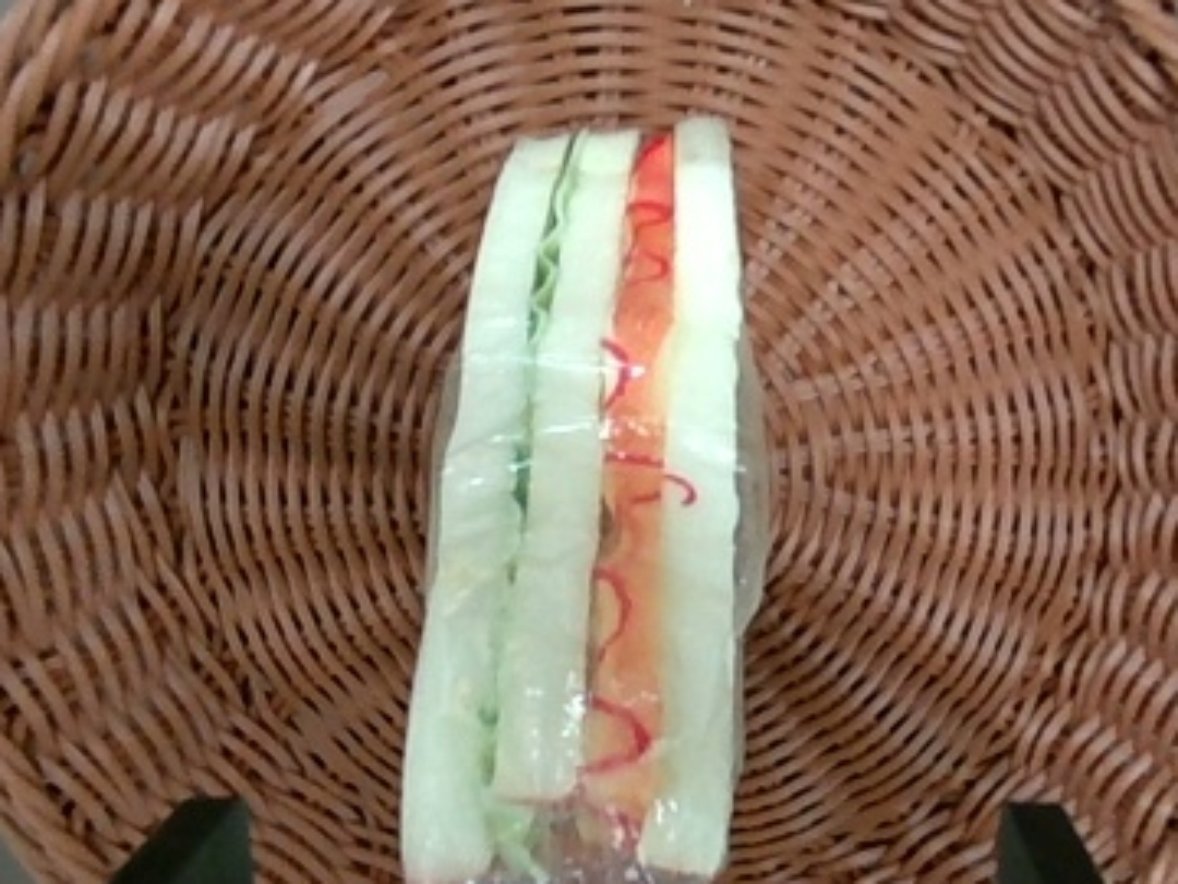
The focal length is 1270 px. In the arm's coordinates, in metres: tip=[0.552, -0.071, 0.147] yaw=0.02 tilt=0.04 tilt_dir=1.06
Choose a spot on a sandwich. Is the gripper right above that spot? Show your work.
Sandwich: at (580, 551)
Where the gripper would land: (641, 755)
Error right in the picture ≈ -0.009 m
Error up in the picture ≈ 0.026 m
Picture right, in the arm's axes = (cos(yaw), sin(yaw)) = (cos(0.02), sin(0.02)) = (1.000, 0.020)
Picture up, in the arm's axes = (-sin(yaw), cos(yaw)) = (-0.020, 1.000)
Move = error right × picture right + error up × picture up = -0.009 × (1.000, 0.020) + 0.026 × (-0.020, 1.000) = (-0.010, 0.026) m
Goal = tip + move = (0.552, -0.071) + (-0.010, 0.026) = (0.542, -0.045) m
Length of the move = √((-0.010)² + 0.026²) = 0.028 m
Lined up (within 0.02 m)? 0.028 ≥ 0.02, so no
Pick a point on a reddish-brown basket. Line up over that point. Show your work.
Reddish-brown basket: at (1078, 433)
Where the gripper would land: (641, 755)
Error right in the picture ≈ 0.097 m
Error up in the picture ≈ 0.030 m
Picture right, in the arm's axes = (cos(yaw), sin(yaw)) = (cos(0.02), sin(0.02)) = (1.000, 0.020)
Picture up, in the arm's axes = (-sin(yaw), cos(yaw)) = (-0.020, 1.000)
Move = error right × picture right + error up × picture up = 0.097 × (1.000, 0.020) + 0.030 × (-0.020, 1.000) = (0.096, 0.032) m
Goal = tip + move = (0.552, -0.071) + (0.096, 0.032) = (0.648, -0.039) m
Length of the move = √(0.096² + 0.032²) = 0.101 m
Lined up already (within 0.02 m)? 0.101 ≥ 0.02, so no
